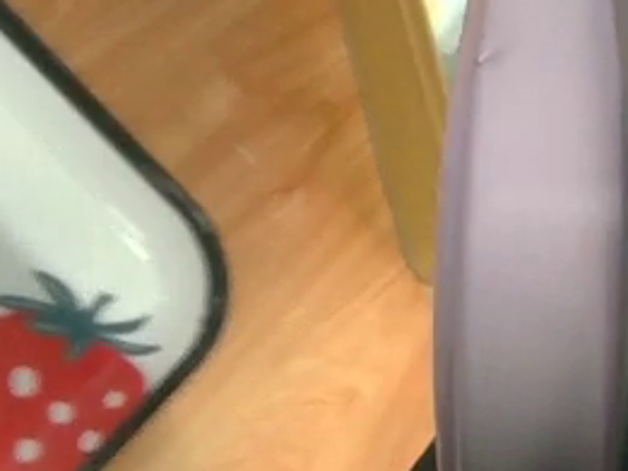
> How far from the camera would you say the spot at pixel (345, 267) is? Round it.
45 centimeters
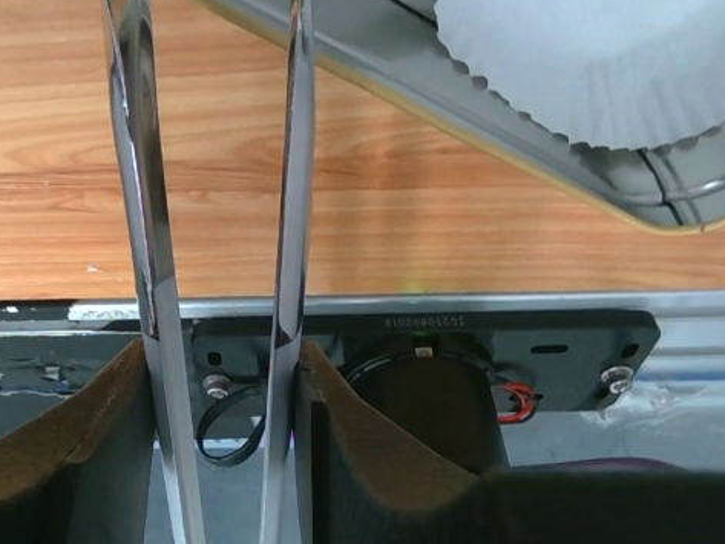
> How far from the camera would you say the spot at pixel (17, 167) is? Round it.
21 centimeters
